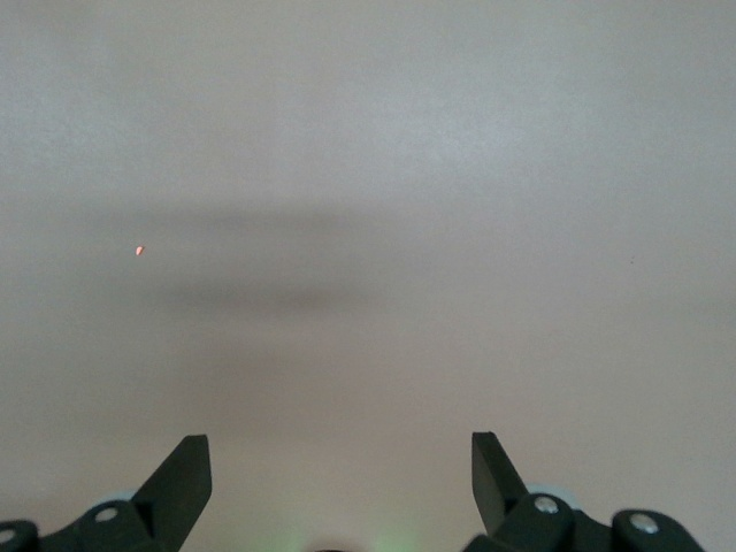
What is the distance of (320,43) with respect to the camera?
0.526 meters

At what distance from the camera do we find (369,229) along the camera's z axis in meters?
0.575

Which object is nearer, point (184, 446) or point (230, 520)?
point (184, 446)

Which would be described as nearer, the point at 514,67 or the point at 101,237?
the point at 514,67

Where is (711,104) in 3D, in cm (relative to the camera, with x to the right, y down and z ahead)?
(41.1, -21.0, 53.3)

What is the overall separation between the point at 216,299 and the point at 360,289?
0.195 metres

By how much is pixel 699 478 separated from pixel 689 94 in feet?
1.768

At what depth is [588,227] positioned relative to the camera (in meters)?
0.569

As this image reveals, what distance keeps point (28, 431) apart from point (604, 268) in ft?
2.783

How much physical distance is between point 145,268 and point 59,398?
0.797 ft

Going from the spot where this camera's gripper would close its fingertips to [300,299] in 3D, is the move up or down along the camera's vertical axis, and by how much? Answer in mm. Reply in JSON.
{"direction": "up", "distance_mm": 31}

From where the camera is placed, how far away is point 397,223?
57.3 centimetres

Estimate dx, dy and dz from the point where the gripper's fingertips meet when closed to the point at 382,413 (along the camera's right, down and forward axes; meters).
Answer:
(0.027, 0.133, 0.470)

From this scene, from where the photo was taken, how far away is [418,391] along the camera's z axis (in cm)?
62.5

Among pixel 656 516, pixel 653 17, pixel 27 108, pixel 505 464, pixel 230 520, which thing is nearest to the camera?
pixel 656 516

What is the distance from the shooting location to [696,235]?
56.9cm

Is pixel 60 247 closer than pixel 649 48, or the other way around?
pixel 649 48

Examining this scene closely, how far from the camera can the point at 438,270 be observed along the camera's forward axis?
0.586 meters

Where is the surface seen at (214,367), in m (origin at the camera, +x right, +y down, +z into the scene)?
(-0.219, 0.126, 0.622)

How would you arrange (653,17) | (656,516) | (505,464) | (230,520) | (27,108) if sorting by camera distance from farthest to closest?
(230,520) → (27,108) → (653,17) → (505,464) → (656,516)

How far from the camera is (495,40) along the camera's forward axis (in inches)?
20.55

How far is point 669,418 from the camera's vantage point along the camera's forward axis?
2.059 feet

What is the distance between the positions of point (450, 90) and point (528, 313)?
0.304 m

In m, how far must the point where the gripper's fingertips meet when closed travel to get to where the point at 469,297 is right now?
0.454

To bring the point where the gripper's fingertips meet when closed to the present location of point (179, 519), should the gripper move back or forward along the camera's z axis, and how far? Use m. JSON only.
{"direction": "back", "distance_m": 0.038}

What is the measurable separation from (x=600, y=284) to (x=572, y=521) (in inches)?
21.80

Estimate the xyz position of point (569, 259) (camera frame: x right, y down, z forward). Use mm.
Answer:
(260, -24, 580)
